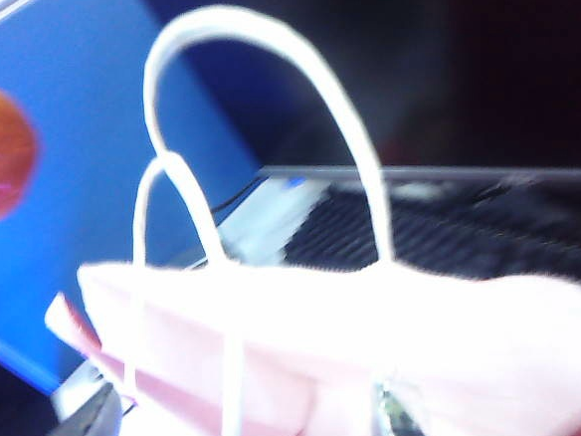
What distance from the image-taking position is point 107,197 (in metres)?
0.69

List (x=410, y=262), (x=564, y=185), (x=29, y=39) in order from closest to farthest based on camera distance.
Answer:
(x=564, y=185), (x=410, y=262), (x=29, y=39)

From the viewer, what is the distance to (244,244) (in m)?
0.73

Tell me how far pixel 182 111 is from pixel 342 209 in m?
0.33

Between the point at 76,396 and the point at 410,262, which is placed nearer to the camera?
the point at 410,262

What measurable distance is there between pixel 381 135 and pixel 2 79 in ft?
1.67

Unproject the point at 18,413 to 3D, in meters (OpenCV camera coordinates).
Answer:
(-0.731, 0.525, 1.221)

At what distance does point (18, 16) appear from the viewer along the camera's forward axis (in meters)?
0.59

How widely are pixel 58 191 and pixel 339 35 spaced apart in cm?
49.7

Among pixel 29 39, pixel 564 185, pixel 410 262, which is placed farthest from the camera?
pixel 29 39

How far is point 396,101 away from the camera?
0.36 metres

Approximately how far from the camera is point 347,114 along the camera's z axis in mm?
399

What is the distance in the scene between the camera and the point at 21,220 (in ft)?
2.08

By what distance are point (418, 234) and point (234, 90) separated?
0.25 m

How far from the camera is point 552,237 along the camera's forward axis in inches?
15.63

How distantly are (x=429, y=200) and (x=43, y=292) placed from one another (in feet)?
1.83

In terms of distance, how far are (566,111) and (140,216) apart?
0.61 metres

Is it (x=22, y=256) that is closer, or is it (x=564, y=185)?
(x=564, y=185)

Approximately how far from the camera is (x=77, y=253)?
0.69m

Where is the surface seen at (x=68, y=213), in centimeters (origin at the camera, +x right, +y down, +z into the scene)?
(-32.7, -0.7, 66.7)

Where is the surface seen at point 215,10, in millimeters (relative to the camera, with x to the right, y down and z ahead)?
(-66, -183, 398)

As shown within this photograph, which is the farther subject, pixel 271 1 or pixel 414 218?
pixel 414 218

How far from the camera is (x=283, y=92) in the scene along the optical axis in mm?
426
